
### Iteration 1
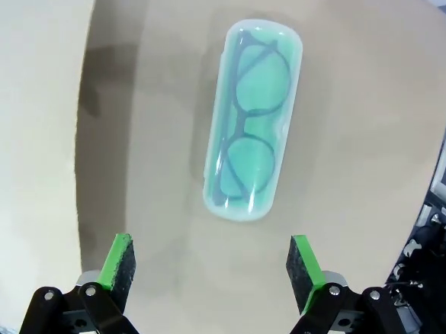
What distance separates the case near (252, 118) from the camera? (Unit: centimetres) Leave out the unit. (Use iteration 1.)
20.8

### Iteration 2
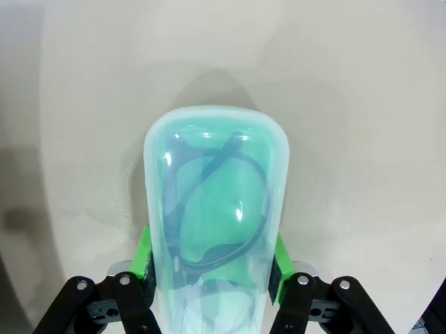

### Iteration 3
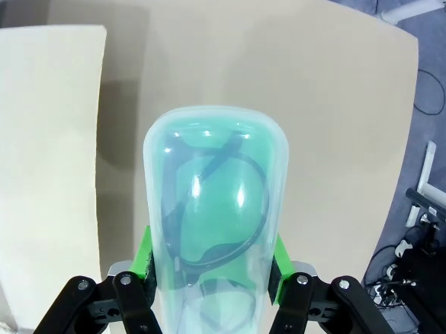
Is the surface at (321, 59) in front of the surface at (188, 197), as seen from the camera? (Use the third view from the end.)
Yes
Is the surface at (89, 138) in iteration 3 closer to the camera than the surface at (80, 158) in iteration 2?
No
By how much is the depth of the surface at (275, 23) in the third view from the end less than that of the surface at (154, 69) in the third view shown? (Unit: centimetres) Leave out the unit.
5.7
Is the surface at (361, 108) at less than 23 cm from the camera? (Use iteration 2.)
Yes
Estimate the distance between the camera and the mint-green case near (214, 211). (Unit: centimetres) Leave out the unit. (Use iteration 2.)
11.4
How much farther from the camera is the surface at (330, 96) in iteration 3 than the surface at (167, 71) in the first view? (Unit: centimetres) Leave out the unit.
5.6
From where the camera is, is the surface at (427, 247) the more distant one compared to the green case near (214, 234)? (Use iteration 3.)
Yes
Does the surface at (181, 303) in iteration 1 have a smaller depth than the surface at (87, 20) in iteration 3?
No
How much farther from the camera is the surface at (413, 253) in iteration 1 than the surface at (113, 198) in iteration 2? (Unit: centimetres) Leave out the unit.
99.3
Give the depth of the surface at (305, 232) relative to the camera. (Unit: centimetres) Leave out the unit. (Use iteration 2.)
15.2
